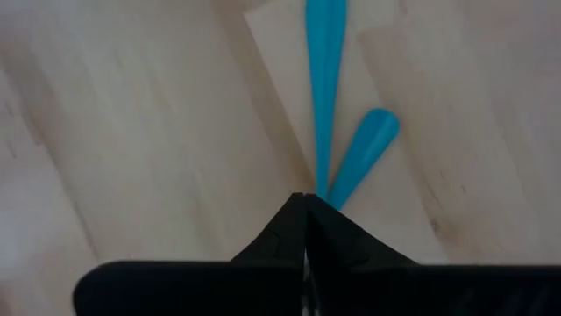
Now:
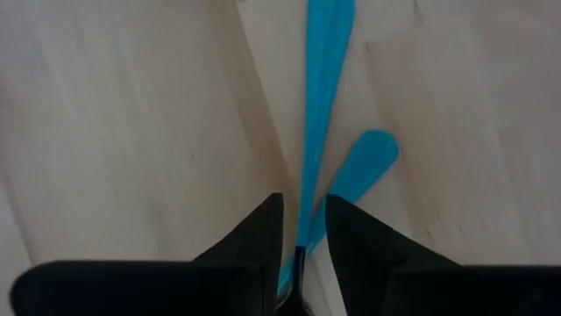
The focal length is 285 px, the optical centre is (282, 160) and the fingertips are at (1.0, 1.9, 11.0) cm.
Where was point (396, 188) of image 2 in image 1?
[401, 157]
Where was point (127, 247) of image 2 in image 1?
[172, 234]
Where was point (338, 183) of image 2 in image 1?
[349, 159]
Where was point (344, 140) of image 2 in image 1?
[350, 122]
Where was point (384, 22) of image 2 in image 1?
[373, 15]
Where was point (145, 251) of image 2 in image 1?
[187, 237]
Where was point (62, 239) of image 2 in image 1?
[116, 229]
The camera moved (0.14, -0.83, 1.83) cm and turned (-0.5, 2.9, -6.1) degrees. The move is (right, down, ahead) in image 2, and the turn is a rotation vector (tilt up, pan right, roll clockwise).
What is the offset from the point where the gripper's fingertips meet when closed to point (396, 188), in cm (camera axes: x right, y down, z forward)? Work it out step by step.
In image 1: (401, 157)
Lens distortion: small
Without the rotation = (401, 157) rotated by (0.5, -2.9, 6.1) degrees = (384, 166)
Parallax in y = 166 − 188 = -22 px
Pixels from centre = 166 − 160 = 6 px
Depth = (focal length × move down − pixels from centre × move ahead) / parallax = (285 × (-0.83) − 6 × 1.83) / (-22) = (-236.55 − 10.98) / (-22) = -247.53 / (-22) = 11.3 cm
Right of the camera = (x − centre x) × depth / focal length = (396 − 282) × 11.3 / 285 = 4.5 cm
Down from the camera = (y − centre y) × depth / focal length = (188 − 160) × 11.3 / 285 = 1.1 cm
From the fingertips = (right, down, depth) − fingertips = (4.5, 1.1, 11.3) − (1.0, 1.9, 11.0) = (3.5, -0.8, 0.3) cm
Between the fingers? maybe
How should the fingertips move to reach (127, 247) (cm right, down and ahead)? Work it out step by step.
In image 1: (172, 234)
Lens distortion: small
Without the rotation = (172, 234) rotated by (0.5, -2.9, 6.1) degrees = (148, 220)
Parallax in y = 220 − 247 = -27 px
Pixels from centre = 220 − 160 = 60 px
Depth = (focal length × move down − pixels from centre × move ahead) / parallax = (285 × (-0.83) − 60 × 1.83) / (-27) = (-236.55 − 109.8) / (-27) = -346.35 / (-27) = 12.8 cm
Right of the camera = (x − centre x) × depth / focal length = (127 − 282) × 12.8 / 285 = -7.0 cm
Down from the camera = (y − centre y) × depth / focal length = (247 − 160) × 12.8 / 285 = 3.9 cm
From the fingertips = (right, down, depth) − fingertips = (-7.0, 3.9, 12.8) − (1.0, 1.9, 11.0) = (-8.0, 2.0, 1.8) cm
Between the fingers? no
